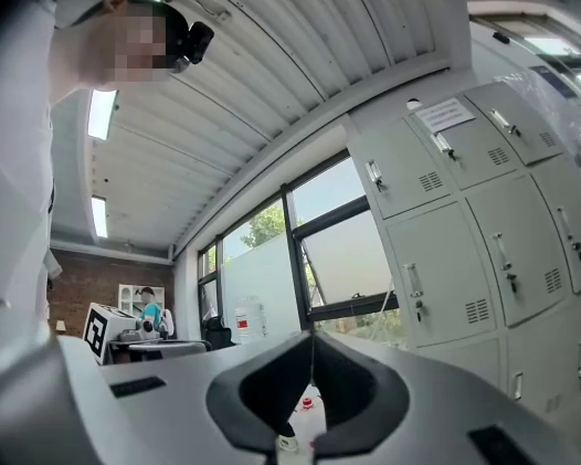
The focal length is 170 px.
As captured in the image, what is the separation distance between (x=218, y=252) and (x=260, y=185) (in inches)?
59.67

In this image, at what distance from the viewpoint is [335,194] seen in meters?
1.652

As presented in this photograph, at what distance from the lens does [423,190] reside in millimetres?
468

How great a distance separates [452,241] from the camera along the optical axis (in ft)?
1.224

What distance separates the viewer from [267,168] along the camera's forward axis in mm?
1904

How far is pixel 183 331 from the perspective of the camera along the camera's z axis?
2.847 meters

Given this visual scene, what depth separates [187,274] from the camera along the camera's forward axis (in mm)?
3143

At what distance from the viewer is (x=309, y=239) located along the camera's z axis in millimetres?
1752

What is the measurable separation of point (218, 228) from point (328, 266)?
205.9cm

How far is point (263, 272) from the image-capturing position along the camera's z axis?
204.0cm

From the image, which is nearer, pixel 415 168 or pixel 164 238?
pixel 415 168

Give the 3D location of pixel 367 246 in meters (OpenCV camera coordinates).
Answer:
(0.660, 0.117, 1.339)

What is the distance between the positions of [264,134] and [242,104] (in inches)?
15.72

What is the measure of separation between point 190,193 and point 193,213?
543mm

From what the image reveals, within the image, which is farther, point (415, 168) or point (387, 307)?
point (387, 307)

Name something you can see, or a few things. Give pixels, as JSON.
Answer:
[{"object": "lockers", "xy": [469, 243]}]

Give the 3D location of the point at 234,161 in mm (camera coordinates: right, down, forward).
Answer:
(-709, -891, 2031)

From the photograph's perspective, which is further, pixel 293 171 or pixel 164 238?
pixel 164 238
